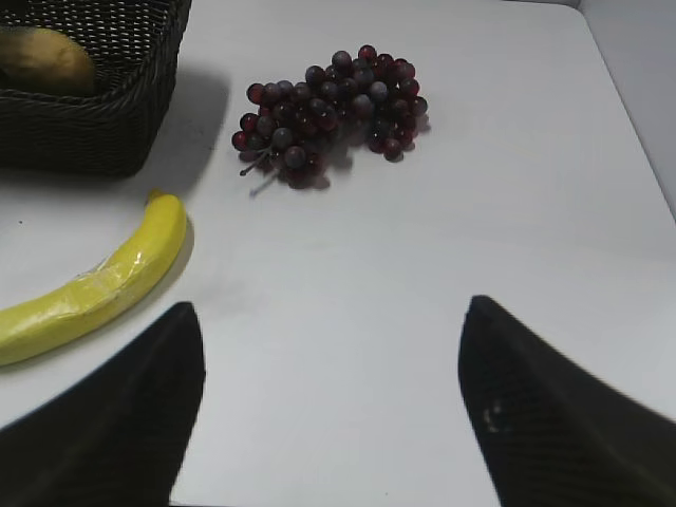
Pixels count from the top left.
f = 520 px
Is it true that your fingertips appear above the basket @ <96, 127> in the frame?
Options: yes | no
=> no
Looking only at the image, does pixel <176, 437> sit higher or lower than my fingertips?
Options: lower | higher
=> lower
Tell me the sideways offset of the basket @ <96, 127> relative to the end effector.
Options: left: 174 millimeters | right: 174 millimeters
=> left: 174 millimeters
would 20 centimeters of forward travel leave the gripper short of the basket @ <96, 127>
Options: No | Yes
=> Yes
